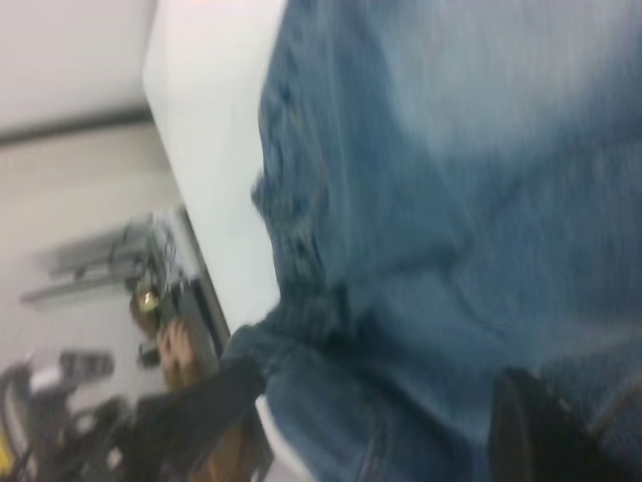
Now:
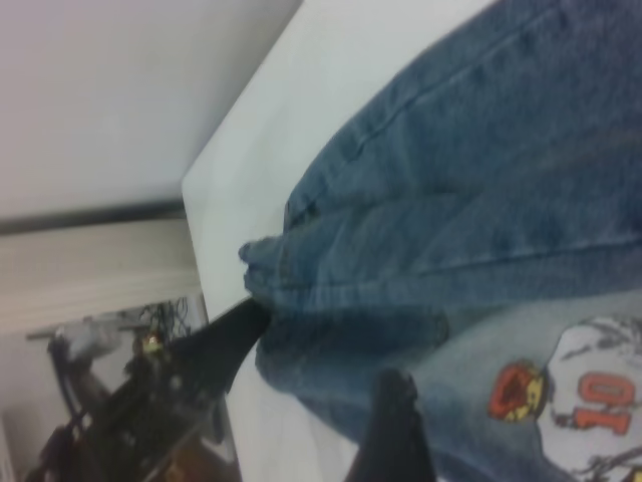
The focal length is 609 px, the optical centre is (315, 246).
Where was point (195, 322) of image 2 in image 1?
[185, 261]
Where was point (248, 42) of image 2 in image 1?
out of view
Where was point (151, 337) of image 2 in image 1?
[147, 294]
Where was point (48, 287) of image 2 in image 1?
[26, 205]
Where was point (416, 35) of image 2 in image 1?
out of view
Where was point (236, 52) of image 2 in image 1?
out of view
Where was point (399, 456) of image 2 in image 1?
on the gripper
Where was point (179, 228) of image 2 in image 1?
[149, 139]
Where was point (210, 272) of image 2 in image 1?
[184, 171]
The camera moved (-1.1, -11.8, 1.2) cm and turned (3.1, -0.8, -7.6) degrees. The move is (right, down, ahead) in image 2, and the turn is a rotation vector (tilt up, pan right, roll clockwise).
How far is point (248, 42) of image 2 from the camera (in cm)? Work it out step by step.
In image 1: out of view, so can't triangulate
Estimated depth ≈ 48.9 cm
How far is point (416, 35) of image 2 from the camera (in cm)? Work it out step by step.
In image 1: out of view, so can't triangulate
Estimated depth ≈ 29.0 cm
